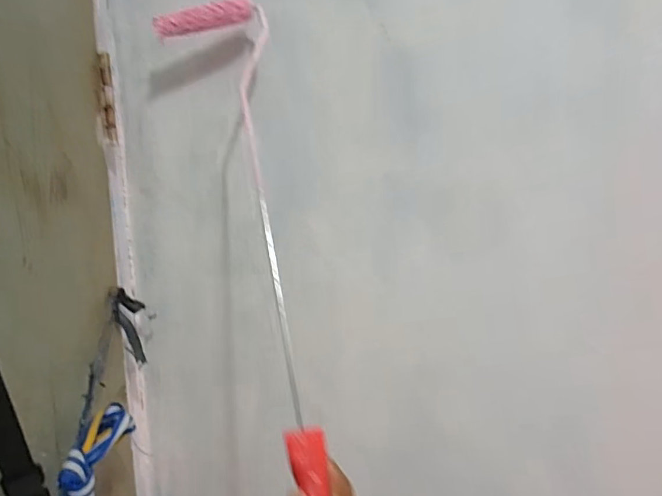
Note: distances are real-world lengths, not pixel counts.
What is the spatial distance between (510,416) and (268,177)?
429 millimetres

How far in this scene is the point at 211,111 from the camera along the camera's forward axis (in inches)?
22.22

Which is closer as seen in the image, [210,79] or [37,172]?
[37,172]

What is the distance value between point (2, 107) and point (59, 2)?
0.519ft

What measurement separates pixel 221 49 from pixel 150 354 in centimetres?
39.6

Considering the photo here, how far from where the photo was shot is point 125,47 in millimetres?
577

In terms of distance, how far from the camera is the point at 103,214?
516 mm

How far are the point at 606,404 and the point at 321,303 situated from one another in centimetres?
34.8

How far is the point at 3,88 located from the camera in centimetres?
36.2

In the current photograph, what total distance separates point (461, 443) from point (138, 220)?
52.1 centimetres

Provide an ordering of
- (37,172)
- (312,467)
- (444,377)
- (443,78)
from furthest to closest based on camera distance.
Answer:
(444,377) → (443,78) → (37,172) → (312,467)

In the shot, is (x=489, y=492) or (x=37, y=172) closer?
(x=37, y=172)

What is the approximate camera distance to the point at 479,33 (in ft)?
1.79

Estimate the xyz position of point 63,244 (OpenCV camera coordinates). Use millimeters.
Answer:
(-264, -4, 428)

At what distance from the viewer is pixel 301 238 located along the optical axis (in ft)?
1.92

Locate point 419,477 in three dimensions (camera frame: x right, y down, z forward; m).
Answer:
(0.119, 0.316, 0.621)

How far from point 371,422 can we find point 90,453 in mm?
364

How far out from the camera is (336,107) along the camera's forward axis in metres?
0.56

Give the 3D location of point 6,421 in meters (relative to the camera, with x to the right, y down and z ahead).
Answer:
(-0.220, 0.117, 0.277)

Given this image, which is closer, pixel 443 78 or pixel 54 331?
pixel 54 331

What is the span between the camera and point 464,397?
1.996 ft

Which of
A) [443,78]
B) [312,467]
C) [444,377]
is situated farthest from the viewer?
[444,377]

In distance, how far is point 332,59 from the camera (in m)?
0.56
